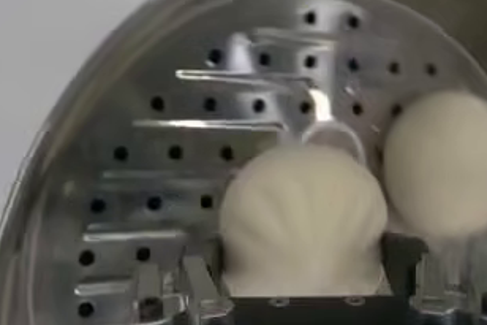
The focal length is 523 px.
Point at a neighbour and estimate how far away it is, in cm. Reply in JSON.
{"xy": [451, 162], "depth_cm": 26.0}
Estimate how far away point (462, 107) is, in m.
0.266
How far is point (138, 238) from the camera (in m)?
0.238
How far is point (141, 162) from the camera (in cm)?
23.9
